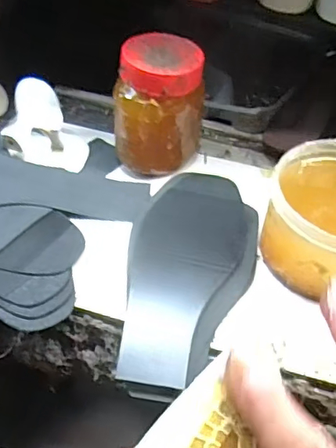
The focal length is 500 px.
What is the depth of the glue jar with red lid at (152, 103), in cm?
45.2
